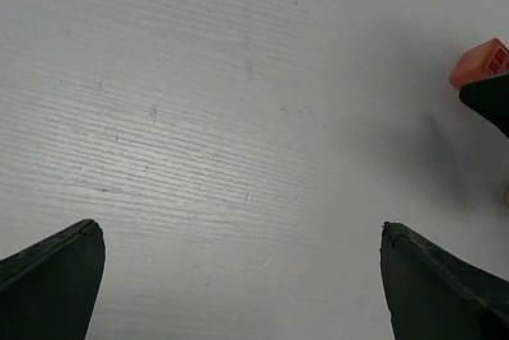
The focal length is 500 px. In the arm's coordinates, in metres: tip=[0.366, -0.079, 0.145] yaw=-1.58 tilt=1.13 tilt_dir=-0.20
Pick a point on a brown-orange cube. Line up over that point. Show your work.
Brown-orange cube: pixel (491, 57)
Going straight down, the gripper lands at: (157, 253)
Gap right in the picture ≈ 0.211 m
Gap up in the picture ≈ 0.133 m
Picture right, in the arm's axes = (cos(yaw), sin(yaw)) = (cos(-1.58), sin(-1.58)) = (-0.009, -1.000)
Picture up, in the arm's axes = (-sin(yaw), cos(yaw)) = (1.000, -0.009)
Move = gap right * picture right + gap up * picture up = 0.211 * (-0.009, -1.000) + 0.133 * (1.000, -0.009) = (0.131, -0.212) m
Goal = tip + move = (0.366, -0.079) + (0.131, -0.212) = (0.497, -0.291) m
Length of the move = sqrt(0.131^2 + (-0.212)^2) = 0.249 m
Lined up before moving (within 0.02 m)? 0.249 >= 0.02, so no
